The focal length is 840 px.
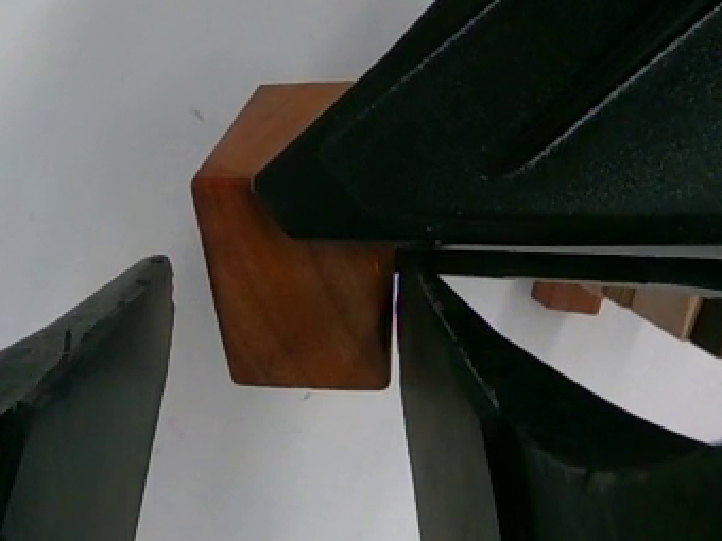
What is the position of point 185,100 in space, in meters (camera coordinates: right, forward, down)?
(-0.067, 0.313, -0.065)

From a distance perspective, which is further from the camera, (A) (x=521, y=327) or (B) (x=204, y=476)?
(A) (x=521, y=327)

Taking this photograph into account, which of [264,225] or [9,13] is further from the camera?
[9,13]

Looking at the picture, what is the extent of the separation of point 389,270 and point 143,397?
1.70 inches

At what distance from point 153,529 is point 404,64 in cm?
30.7

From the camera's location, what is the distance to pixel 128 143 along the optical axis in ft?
1.02

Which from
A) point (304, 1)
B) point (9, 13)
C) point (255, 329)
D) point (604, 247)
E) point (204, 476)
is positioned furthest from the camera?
point (204, 476)

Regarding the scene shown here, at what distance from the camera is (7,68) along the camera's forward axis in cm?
28.6

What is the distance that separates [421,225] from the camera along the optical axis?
120 mm

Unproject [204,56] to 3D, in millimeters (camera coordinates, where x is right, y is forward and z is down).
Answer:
(-60, 309, -82)

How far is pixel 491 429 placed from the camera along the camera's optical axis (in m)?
0.08

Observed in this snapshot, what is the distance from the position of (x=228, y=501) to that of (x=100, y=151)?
17.0 cm

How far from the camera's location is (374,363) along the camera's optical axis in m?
0.14

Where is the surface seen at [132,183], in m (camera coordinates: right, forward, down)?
(-0.089, 0.317, -0.034)

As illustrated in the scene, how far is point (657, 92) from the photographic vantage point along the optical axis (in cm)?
11.4

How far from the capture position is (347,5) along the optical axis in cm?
32.1

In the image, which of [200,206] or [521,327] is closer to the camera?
[200,206]

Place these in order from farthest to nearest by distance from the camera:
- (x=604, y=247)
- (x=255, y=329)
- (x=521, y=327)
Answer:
1. (x=521, y=327)
2. (x=255, y=329)
3. (x=604, y=247)

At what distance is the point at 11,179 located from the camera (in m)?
0.30

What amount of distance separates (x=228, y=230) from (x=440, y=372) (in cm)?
4.5

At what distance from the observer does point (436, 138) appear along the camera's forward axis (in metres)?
0.12

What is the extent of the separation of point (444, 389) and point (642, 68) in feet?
0.17

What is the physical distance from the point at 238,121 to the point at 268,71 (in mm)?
184
